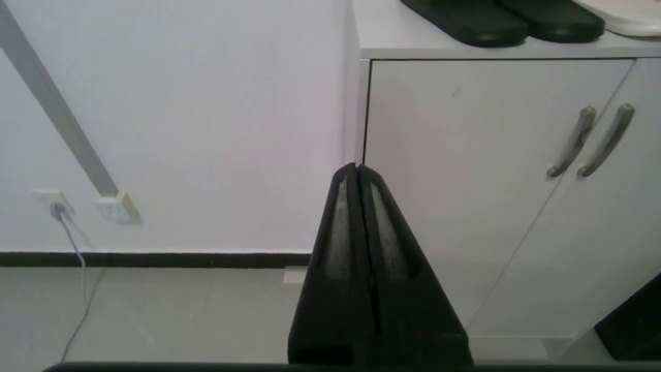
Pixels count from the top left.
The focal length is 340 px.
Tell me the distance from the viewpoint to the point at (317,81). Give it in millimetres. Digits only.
657
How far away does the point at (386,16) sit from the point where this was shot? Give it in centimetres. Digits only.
38.0
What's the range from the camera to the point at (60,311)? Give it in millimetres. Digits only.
976
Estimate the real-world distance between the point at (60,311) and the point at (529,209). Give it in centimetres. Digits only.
123.4
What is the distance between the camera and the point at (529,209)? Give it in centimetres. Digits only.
47.8
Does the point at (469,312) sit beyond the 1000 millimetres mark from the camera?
no
